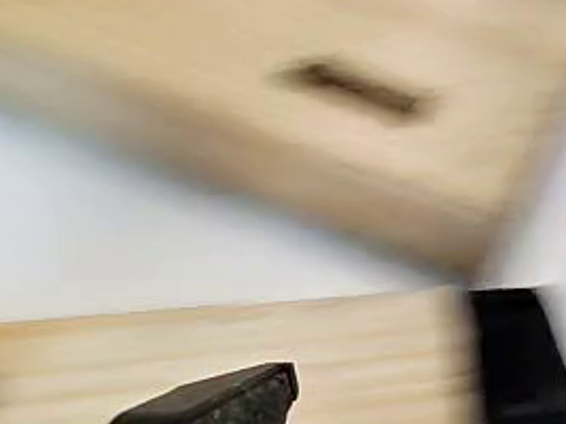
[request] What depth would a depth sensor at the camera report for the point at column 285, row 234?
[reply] Around 18.6 cm
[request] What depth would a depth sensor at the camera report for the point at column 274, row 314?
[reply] Around 15.6 cm
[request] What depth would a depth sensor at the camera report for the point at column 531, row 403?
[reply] Around 13.2 cm
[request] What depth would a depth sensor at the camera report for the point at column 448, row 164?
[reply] Around 17.0 cm
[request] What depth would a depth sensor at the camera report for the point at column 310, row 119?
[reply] Around 18.3 cm
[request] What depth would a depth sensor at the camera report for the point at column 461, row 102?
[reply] Around 18.5 cm
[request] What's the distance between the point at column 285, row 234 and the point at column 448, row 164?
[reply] Around 4.9 cm
